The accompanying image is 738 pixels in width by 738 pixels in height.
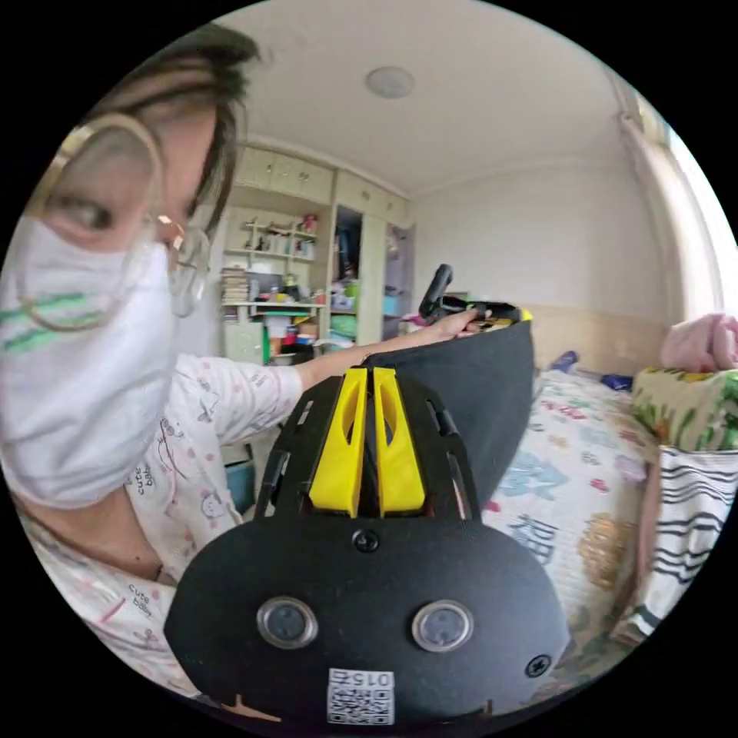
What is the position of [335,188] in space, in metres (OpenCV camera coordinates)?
(-0.635, -3.374, 3.040)

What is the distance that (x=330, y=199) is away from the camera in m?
3.156

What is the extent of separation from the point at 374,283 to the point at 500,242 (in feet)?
8.120

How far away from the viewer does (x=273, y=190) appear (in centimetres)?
253.3

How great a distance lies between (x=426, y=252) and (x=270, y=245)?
3.058 metres

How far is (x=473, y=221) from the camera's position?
311.2 cm

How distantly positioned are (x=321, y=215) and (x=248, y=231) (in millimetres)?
1398

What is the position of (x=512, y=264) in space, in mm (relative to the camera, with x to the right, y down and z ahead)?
(2290, -1795, 2782)

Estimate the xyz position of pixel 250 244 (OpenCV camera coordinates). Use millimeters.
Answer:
(-2147, -2337, 3104)

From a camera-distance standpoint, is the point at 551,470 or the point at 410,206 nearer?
the point at 551,470

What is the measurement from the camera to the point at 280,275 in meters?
3.528

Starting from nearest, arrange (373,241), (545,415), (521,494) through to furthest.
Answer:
(521,494) → (545,415) → (373,241)

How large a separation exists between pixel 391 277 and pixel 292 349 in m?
2.653

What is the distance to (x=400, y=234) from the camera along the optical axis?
4.254 metres

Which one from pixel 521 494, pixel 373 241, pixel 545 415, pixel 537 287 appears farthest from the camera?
pixel 373 241

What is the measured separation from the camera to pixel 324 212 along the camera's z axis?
3329mm

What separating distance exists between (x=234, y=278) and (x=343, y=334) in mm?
2144

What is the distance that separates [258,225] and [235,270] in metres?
1.195

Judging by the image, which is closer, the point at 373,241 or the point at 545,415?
the point at 545,415

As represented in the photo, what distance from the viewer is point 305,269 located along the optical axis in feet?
12.683

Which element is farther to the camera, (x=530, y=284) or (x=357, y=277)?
(x=357, y=277)

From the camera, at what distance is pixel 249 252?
3095 millimetres

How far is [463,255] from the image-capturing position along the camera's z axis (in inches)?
134.92
